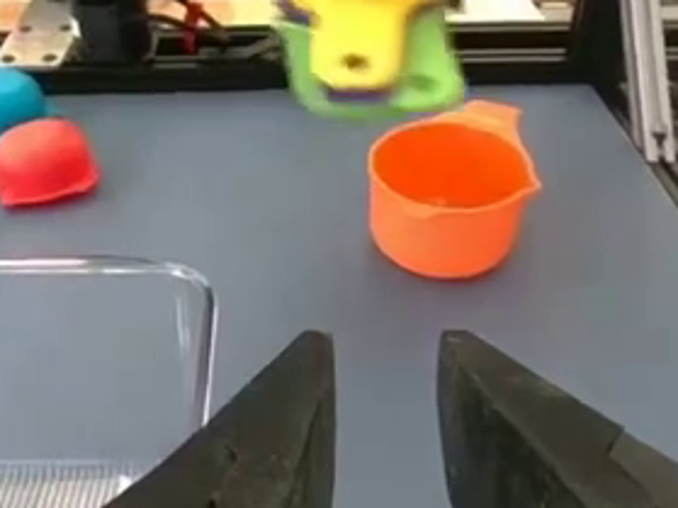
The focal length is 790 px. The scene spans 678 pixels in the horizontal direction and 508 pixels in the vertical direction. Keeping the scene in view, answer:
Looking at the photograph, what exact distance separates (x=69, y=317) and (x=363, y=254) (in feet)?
0.52

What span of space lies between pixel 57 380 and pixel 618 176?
35.1 centimetres

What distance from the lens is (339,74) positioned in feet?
0.93

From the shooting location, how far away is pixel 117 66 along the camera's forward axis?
0.56m

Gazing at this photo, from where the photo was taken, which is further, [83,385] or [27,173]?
[27,173]

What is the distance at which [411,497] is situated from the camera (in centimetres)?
31.7

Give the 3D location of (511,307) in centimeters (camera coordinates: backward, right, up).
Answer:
(-40.3, 8.7, -2.7)

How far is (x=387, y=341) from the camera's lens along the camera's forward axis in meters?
0.38

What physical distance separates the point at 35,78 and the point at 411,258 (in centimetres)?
31.8

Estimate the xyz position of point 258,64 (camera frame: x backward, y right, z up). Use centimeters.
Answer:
(-56.6, -5.9, 13.8)

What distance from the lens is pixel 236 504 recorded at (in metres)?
0.06

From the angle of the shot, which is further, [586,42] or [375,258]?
[586,42]

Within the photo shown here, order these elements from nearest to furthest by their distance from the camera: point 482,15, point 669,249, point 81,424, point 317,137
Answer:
point 81,424, point 669,249, point 317,137, point 482,15

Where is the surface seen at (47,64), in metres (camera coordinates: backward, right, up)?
(-0.553, -0.210, 0.136)

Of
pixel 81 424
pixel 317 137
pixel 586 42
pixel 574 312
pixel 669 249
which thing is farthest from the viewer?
pixel 586 42

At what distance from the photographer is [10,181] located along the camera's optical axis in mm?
450

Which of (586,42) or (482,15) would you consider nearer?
(586,42)

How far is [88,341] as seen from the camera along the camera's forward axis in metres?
0.38

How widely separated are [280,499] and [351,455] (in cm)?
27.6

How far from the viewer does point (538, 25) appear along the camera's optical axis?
625 millimetres

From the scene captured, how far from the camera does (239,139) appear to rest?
1.706 ft

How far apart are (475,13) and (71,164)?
37.9 centimetres

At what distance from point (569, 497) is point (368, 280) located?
352mm
